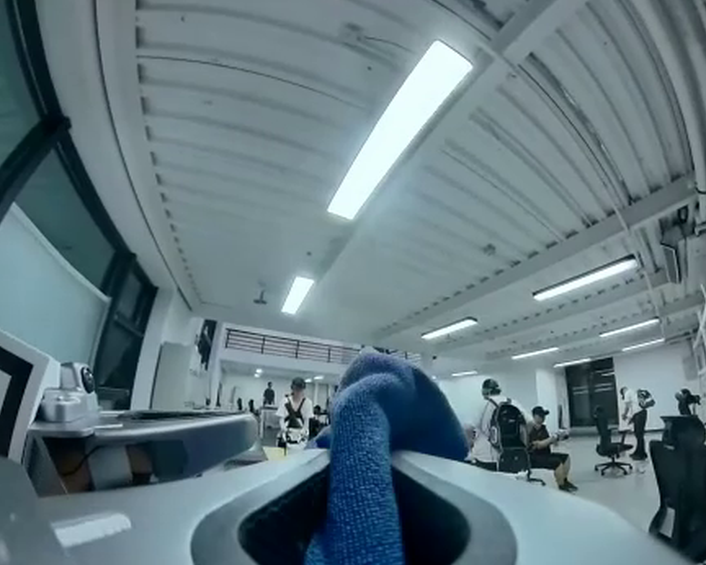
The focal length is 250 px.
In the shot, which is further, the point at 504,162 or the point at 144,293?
the point at 144,293

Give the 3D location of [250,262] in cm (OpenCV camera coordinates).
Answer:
(-122.0, -26.7, 287.0)

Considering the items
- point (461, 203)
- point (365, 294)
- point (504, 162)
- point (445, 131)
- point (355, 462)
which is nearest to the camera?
point (355, 462)

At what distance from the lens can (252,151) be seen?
1584 mm

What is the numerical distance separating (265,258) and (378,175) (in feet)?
6.22

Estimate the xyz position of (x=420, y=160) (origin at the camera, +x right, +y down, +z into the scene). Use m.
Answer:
(0.391, -0.732, 1.394)

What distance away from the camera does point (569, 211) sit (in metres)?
1.72

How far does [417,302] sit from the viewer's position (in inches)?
145.70

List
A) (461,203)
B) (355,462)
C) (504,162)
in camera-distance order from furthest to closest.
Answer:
(461,203)
(504,162)
(355,462)

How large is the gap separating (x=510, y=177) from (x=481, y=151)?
0.34 metres

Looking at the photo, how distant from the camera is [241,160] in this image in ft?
5.41

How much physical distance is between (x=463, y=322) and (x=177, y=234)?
3785mm

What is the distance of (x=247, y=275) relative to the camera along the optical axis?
10.374 feet

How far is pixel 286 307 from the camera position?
317.3 cm

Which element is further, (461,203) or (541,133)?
(461,203)

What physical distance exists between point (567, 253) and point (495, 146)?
4.721 ft

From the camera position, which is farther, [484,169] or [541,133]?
[484,169]

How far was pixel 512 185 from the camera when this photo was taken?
1.65 m

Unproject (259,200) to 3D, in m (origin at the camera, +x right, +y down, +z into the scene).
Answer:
(-0.781, -0.706, 2.003)

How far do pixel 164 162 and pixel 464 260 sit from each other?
292.7 centimetres

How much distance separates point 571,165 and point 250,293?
4007 mm

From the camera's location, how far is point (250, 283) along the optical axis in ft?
10.98

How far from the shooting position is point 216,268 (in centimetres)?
302.2
